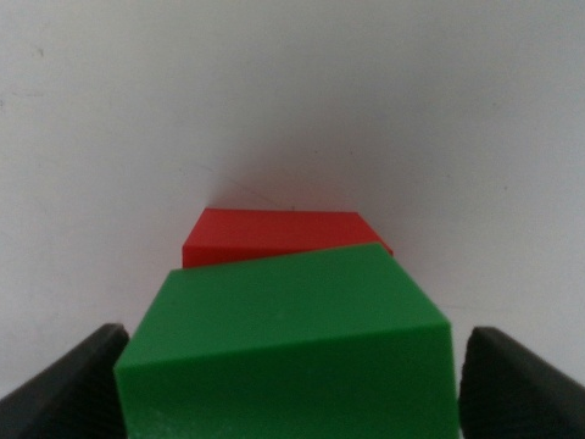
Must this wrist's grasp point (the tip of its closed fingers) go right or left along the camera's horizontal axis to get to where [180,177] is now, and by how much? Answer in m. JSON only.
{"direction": "left", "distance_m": 0.034}

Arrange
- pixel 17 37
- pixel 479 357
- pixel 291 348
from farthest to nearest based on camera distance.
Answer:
pixel 17 37, pixel 479 357, pixel 291 348

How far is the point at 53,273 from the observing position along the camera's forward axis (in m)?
0.169

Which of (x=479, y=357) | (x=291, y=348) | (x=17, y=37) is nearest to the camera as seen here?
(x=291, y=348)

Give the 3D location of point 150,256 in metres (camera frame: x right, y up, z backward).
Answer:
(-0.044, -0.012, -0.170)

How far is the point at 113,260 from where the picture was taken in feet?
0.556

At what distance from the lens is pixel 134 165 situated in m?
0.164

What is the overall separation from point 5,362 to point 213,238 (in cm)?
9.2

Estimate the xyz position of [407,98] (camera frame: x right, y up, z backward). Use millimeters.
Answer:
(34, 36, -165)

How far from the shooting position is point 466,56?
164 millimetres

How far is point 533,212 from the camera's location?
173mm

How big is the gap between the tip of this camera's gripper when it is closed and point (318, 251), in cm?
2.8

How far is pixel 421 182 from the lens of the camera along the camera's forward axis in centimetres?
17.0

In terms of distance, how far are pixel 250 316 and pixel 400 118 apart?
94 mm

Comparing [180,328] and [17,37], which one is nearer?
[180,328]

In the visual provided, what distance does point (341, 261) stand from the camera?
0.122 metres

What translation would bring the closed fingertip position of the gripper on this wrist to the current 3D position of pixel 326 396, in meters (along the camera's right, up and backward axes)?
(0.005, 0.006, 0.035)

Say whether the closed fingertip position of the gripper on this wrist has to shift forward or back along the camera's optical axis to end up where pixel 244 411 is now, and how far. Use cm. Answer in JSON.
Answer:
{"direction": "back", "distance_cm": 3.6}

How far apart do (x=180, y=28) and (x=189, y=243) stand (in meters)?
0.068

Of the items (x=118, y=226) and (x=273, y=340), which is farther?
(x=118, y=226)

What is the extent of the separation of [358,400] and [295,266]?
0.040m

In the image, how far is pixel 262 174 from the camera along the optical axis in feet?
0.548

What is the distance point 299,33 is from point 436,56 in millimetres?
41

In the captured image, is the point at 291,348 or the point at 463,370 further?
the point at 463,370

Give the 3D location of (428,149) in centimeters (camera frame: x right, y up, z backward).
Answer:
(4.1, 2.1, -16.8)

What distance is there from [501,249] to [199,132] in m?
0.099

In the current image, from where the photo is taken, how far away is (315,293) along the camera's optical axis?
103mm
